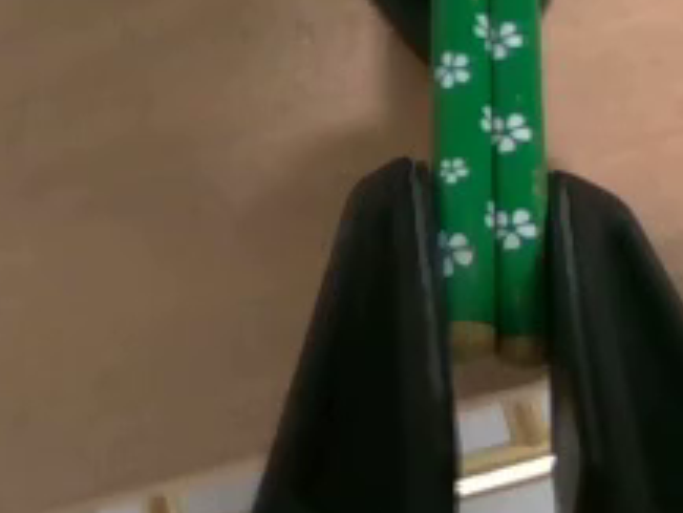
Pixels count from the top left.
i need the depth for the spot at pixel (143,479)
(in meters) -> 0.148
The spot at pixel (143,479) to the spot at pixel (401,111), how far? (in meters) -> 0.065
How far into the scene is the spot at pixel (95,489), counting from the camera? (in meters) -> 0.148
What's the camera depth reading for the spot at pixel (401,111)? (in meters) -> 0.155
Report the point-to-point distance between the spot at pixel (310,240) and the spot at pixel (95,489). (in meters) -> 0.046
